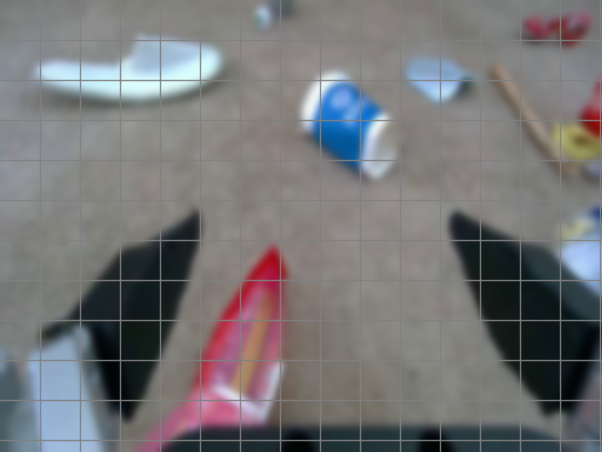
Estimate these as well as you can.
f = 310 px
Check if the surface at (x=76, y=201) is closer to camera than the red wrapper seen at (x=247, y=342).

no

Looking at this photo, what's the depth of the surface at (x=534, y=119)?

0.48 metres

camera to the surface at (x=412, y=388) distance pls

0.25 metres

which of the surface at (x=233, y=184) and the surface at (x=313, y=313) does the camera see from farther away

the surface at (x=233, y=184)

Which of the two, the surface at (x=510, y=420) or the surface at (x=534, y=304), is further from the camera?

the surface at (x=510, y=420)

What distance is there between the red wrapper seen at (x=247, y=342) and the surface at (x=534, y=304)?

0.19 metres

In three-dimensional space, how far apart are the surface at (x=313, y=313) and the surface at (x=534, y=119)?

0.45 metres

